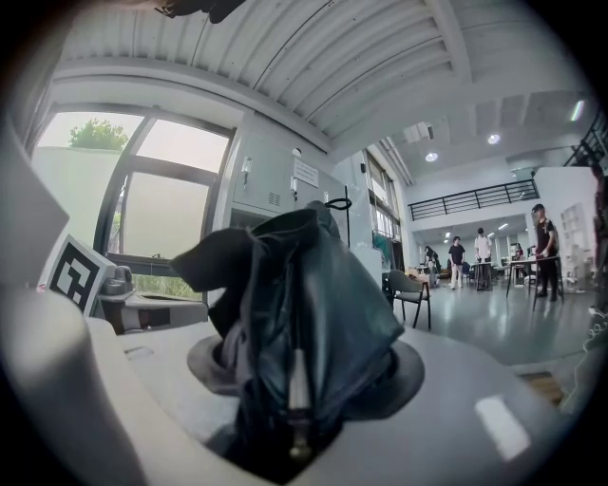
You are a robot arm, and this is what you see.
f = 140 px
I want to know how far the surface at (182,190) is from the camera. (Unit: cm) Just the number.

99

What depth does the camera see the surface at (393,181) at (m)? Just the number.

4.80

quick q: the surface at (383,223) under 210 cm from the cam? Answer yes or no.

No

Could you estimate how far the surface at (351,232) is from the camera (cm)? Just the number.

122

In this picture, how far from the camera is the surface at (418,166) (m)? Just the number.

4.19

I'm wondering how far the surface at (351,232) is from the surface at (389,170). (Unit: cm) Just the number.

482

